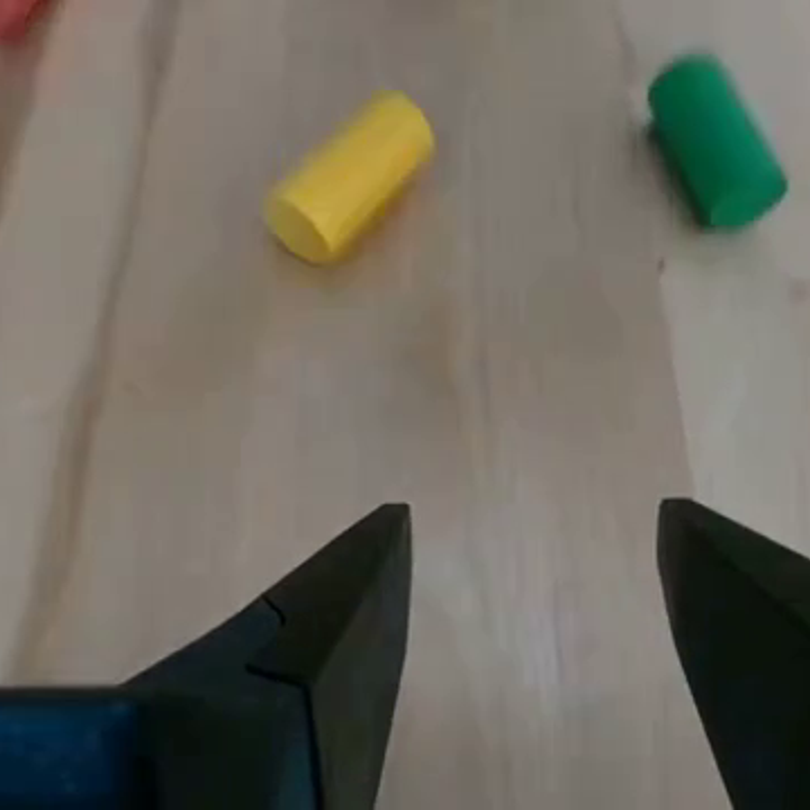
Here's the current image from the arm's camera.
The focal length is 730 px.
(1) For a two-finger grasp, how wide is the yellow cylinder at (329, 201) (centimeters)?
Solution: Best guess: 2.8 centimeters.
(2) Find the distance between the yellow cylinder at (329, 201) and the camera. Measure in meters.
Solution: I'd estimate 0.235 meters.
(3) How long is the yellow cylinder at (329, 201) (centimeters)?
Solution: Roughly 6.6 centimeters at its longest.
